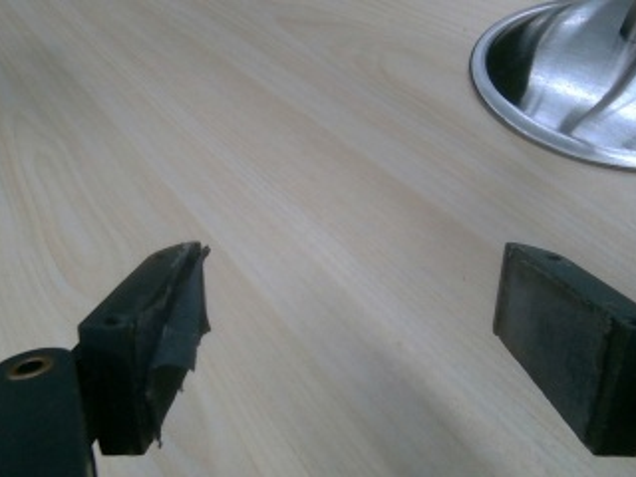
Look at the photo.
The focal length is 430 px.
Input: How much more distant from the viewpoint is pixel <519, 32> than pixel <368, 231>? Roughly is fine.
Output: 6 centimetres.
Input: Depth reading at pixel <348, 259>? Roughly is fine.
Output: 18 centimetres.
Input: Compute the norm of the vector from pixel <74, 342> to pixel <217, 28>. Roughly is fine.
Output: 23 centimetres.
